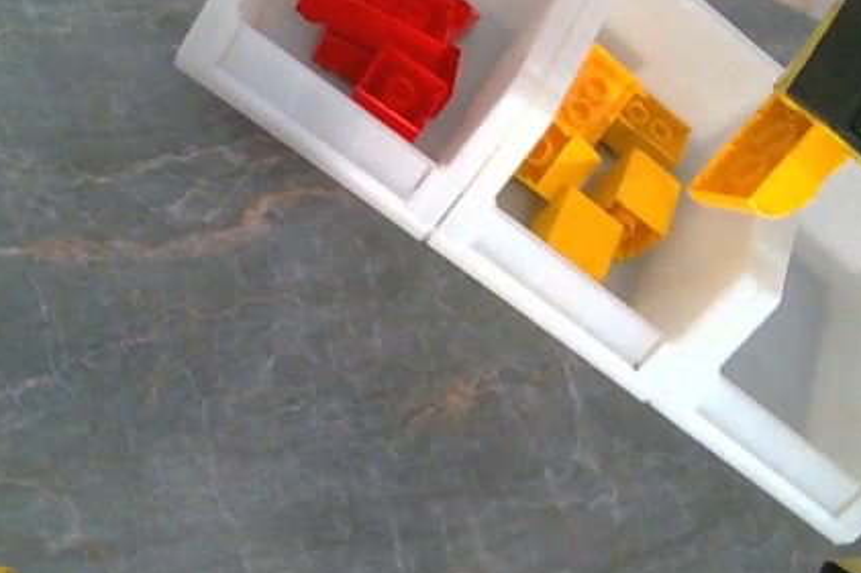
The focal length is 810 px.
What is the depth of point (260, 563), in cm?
27.8
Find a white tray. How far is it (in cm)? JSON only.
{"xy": [437, 209], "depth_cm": 32.0}
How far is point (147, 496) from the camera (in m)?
0.270
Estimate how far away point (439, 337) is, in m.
0.345
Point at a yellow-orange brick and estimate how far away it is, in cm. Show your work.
Location: (757, 160)
Edges: (735, 209), (814, 121)
Apparent size = sqrt((814 - 735)^2 + (209 - 121)^2) = 118 px
Real size: about 3.4 cm
Distance = focal length * real size / apparent size = 810 * 3.4 / 118 = 23.3 cm
